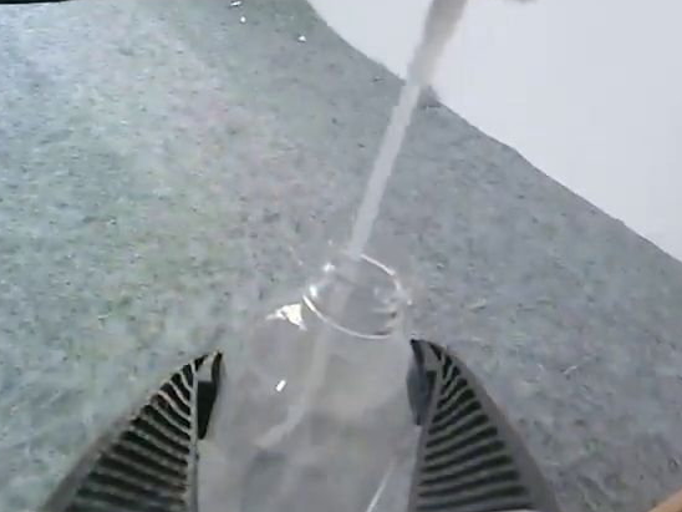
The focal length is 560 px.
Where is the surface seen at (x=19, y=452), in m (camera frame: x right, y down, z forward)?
(-0.140, 0.085, 0.245)

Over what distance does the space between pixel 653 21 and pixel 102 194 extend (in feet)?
1.38

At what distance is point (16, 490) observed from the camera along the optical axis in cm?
23.3

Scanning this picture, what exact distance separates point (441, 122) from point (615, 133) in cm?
15.3

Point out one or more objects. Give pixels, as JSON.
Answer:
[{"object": "clear bottle", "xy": [325, 446]}]

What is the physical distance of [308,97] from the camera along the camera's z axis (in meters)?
0.53

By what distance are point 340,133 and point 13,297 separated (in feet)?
0.95

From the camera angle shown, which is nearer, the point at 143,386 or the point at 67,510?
the point at 67,510

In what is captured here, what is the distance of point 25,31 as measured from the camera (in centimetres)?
51.3

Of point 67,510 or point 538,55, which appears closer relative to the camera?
point 67,510

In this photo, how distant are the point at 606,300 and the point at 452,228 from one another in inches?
4.72

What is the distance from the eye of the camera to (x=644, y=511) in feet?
0.95

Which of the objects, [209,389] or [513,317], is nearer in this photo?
[209,389]

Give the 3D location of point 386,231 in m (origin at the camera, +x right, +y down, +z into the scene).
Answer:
(0.033, -0.018, 0.410)

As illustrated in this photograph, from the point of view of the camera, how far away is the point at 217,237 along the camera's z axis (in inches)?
14.47

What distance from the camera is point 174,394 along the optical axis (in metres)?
0.11

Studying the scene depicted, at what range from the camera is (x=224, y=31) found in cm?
59.5

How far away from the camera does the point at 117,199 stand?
0.37 m
